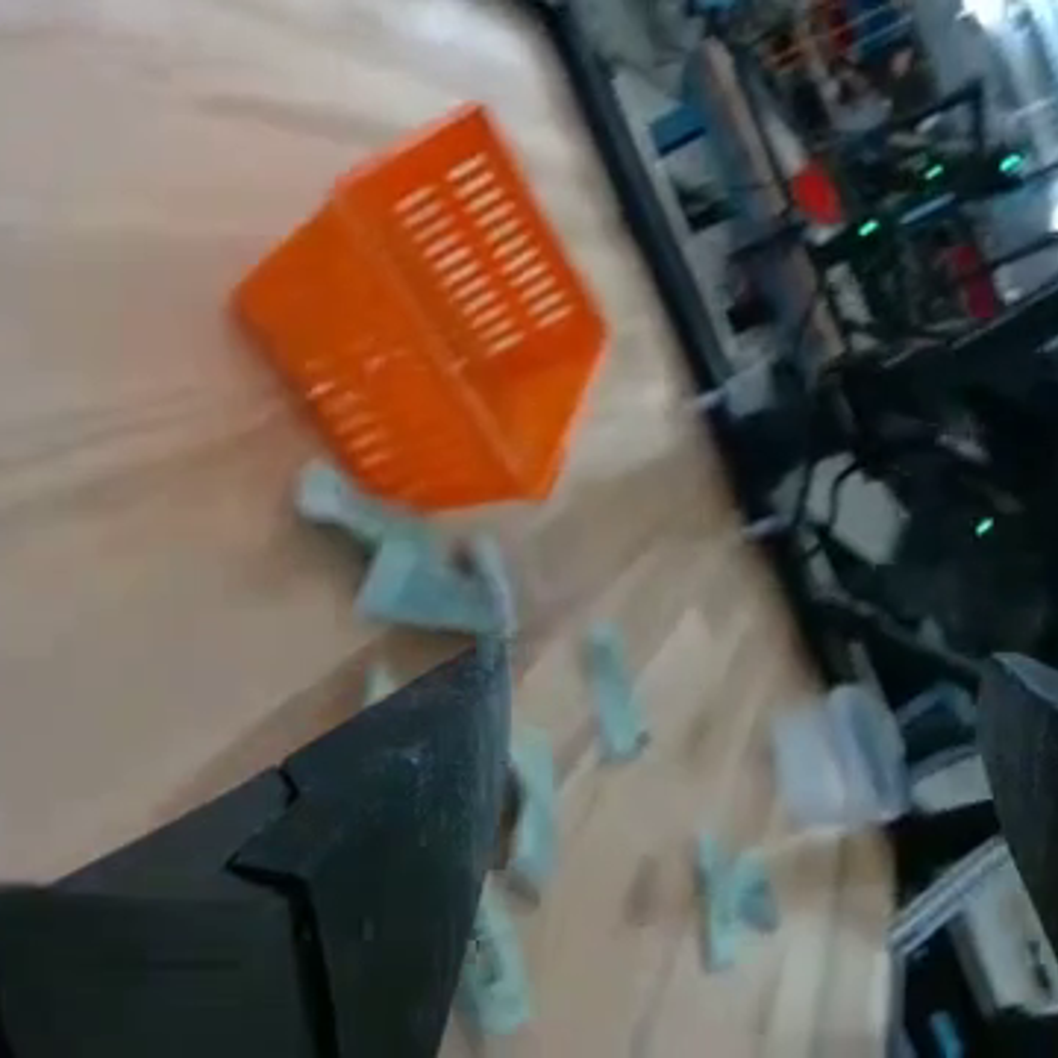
Operator: The basket width?
Robot: 10.4 centimetres
